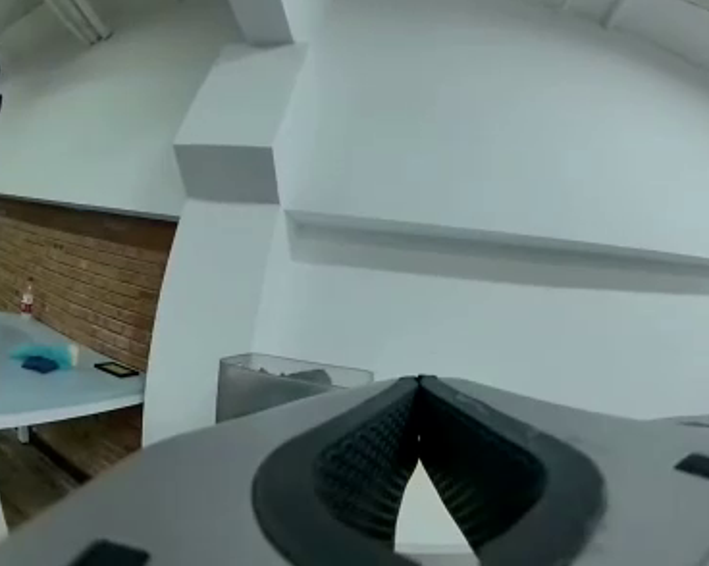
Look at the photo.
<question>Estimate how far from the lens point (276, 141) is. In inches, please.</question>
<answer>32.9 in</answer>
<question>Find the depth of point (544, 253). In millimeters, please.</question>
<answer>974 mm</answer>
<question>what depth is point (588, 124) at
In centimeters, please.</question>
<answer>86.9 cm</answer>
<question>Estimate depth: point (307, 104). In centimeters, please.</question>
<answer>98.0 cm</answer>
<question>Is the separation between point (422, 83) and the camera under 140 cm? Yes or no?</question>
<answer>yes</answer>
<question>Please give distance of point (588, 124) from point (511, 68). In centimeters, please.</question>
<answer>43.4 cm</answer>
